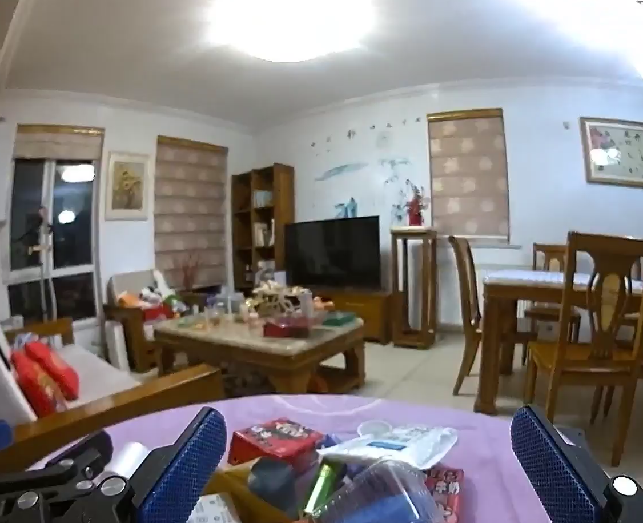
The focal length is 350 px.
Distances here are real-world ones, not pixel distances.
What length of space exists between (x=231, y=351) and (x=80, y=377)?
2.956 ft

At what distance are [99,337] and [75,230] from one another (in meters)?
1.098

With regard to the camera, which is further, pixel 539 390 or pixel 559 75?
pixel 559 75

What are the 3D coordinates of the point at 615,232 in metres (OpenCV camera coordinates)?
(2.716, -0.403, 2.496)

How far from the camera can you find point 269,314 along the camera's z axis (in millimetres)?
2255

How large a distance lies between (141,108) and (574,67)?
4.505m

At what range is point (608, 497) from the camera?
4.4 cm

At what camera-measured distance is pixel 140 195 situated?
3.515 m

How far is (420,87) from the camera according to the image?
354.8 centimetres

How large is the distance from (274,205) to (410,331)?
2190 mm

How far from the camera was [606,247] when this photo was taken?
1.001 metres

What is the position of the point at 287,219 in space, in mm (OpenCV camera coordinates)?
(-421, -517, 4359)

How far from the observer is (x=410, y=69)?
10.473 feet

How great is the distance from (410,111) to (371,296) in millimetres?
2095

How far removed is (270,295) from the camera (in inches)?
97.87

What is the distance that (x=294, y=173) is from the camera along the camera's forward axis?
177.35 inches

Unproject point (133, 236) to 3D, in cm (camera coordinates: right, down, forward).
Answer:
(-202.4, -33.4, 344.1)

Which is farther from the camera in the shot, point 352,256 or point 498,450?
point 352,256

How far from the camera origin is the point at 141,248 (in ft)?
11.545

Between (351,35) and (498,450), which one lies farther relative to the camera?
(351,35)

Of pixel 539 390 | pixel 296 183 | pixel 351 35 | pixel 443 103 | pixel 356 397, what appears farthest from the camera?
pixel 296 183

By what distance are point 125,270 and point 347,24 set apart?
121.11 inches

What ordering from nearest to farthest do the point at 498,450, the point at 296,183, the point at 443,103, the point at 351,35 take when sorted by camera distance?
the point at 498,450
the point at 351,35
the point at 443,103
the point at 296,183
